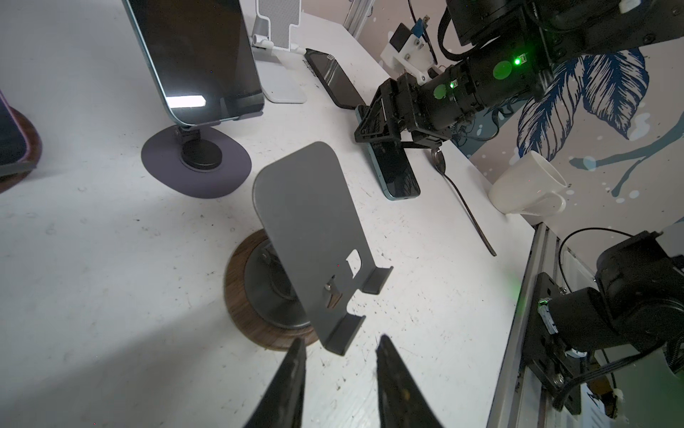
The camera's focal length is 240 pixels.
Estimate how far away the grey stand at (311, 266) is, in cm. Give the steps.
Actual size ≈ 9.8 cm
Opposite edges: (263, 169), (350, 343)
Size in the image = sqrt((350 - 263)^2 + (343 - 169)^2) = 195 px
Distance from the camera = focal length * actual size / size in the image = 240 * 9.8 / 195 = 12.1 cm
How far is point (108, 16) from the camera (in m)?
0.267
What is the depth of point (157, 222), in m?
0.175
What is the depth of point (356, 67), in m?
0.557
